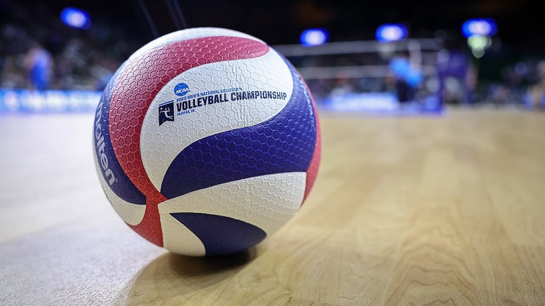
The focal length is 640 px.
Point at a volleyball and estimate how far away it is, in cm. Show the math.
Location: (206, 141)
Edges: (181, 253), (231, 29)
Size in the image = sqrt((231 - 181)**2 + (253 - 29)**2) = 230 px
True size ~ 21.0 cm
Distance = focal length * true size / size in the image = 640 * 21.0 / 230 = 58.4 cm
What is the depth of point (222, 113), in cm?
56.4
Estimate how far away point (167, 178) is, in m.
0.565
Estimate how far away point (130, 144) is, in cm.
57.1
